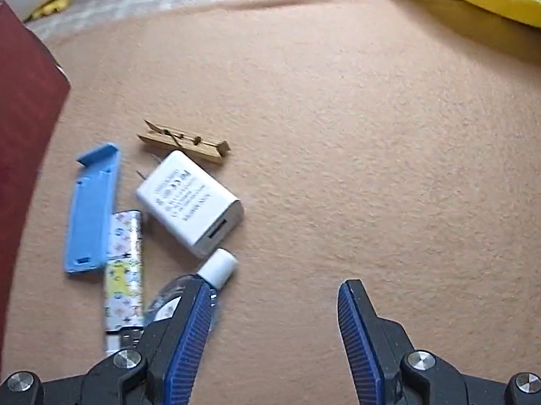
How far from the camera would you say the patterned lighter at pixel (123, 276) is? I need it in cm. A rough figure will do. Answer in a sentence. From the viewpoint of this photo, the patterned lighter at pixel (123, 276) is 18 cm away.
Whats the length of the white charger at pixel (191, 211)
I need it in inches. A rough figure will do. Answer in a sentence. From one end to the other, the white charger at pixel (191, 211) is roughly 2 in.
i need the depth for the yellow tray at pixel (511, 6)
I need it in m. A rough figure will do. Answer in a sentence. Seen from the camera, the yellow tray at pixel (511, 6) lies at a depth of 0.19 m.
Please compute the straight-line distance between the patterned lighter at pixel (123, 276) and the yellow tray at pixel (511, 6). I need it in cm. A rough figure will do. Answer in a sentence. Going straight from the patterned lighter at pixel (123, 276) to the yellow tray at pixel (511, 6) covers 30 cm.
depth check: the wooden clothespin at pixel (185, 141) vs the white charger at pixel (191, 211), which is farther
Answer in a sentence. Between the wooden clothespin at pixel (185, 141) and the white charger at pixel (191, 211), the more distant from the lens is the wooden clothespin.
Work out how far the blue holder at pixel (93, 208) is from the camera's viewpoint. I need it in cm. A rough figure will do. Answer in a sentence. The estimated depth of the blue holder at pixel (93, 208) from the camera is 20 cm.
